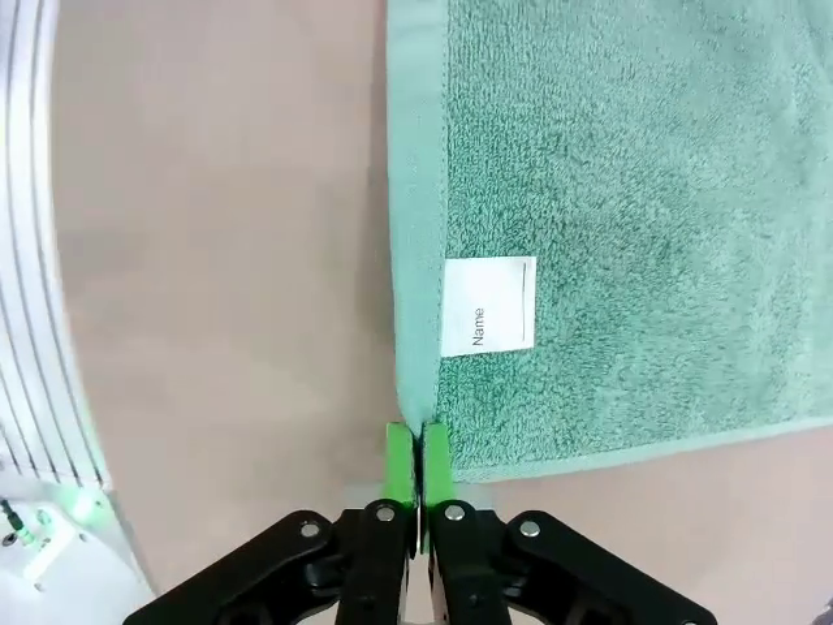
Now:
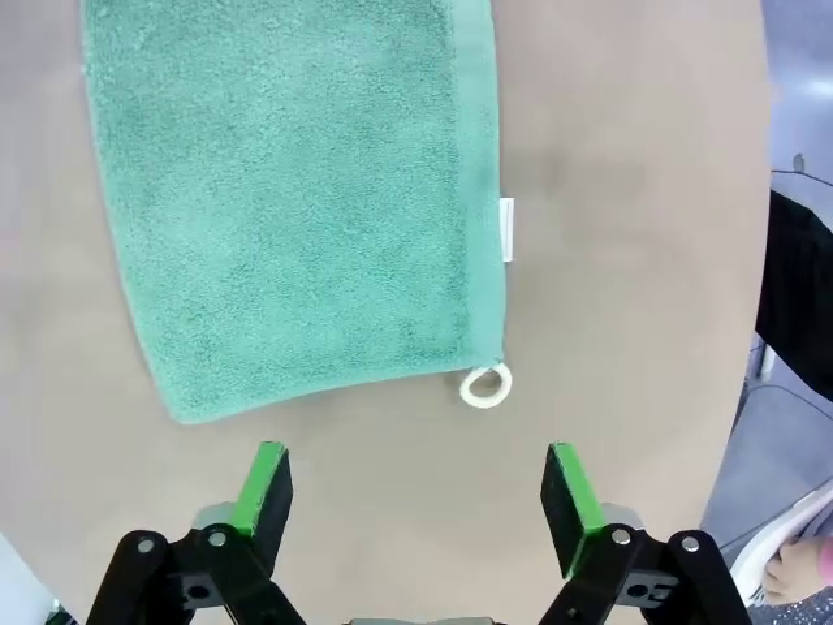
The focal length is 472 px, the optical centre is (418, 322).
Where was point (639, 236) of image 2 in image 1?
out of view
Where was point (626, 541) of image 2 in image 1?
on the gripper
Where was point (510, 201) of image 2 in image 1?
out of view
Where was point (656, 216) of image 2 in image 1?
out of view
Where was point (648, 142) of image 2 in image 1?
out of view
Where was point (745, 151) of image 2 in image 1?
out of view
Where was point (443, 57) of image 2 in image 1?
out of view
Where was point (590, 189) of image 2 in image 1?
out of view
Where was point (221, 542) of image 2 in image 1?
on the gripper
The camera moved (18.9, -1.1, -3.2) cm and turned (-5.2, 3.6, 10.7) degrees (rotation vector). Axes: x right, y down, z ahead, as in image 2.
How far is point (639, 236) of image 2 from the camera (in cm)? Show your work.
Same point in image 1: out of view, so can't triangulate
Estimated depth ≈ 23.2 cm
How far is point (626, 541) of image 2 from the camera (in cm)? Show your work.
Same point in image 1: it moves with the camera, so can't triangulate
Estimated depth ≈ 8.8 cm
